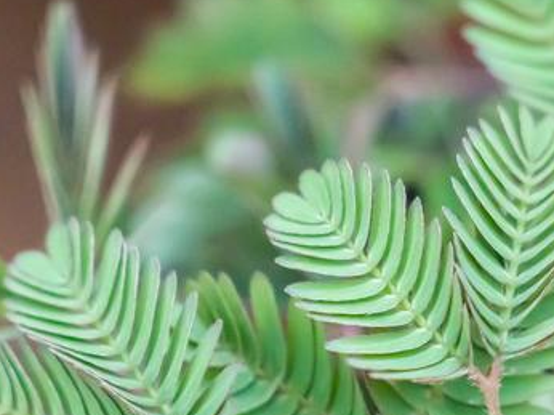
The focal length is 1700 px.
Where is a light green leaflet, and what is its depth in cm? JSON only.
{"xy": [522, 228], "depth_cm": 20.9}
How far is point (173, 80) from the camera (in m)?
0.39
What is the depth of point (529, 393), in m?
0.22
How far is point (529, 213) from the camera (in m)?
0.21
